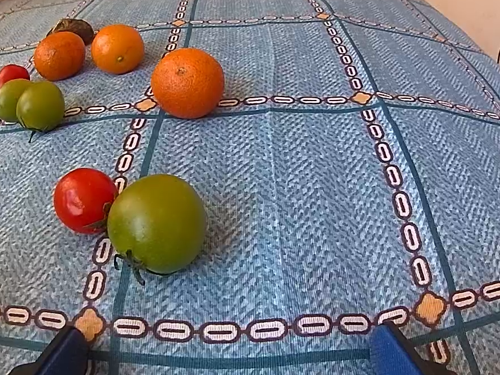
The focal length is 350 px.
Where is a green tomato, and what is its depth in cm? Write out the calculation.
Location: (157, 221)
Edges: (156, 174), (156, 273)
Size in the image = 273 − 174 = 99 px
True size ≈ 3.3 cm
Depth = focal length × true size ÷ size in the image = 350 × 3.3 ÷ 99 = 11.7 cm
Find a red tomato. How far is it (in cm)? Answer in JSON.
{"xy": [85, 193], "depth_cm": 12.5}
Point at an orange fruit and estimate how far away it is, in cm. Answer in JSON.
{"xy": [188, 78], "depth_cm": 15.9}
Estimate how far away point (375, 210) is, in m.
0.14
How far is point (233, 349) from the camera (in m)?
0.11
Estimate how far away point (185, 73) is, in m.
0.16
